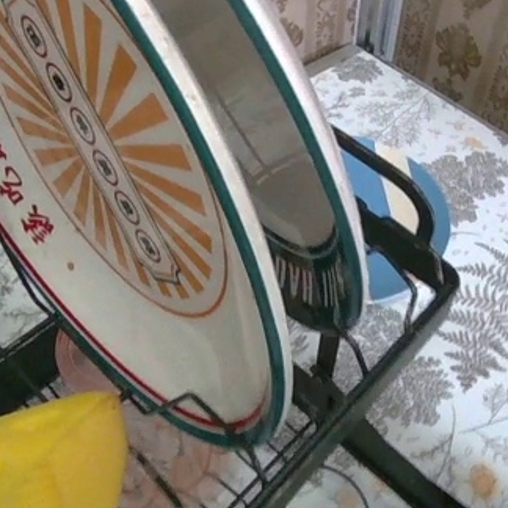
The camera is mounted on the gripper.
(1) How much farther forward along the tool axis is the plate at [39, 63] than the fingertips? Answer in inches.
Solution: approximately 4.3 inches
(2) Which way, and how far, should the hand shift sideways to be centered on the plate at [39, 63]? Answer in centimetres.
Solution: 8.8 centimetres to the left
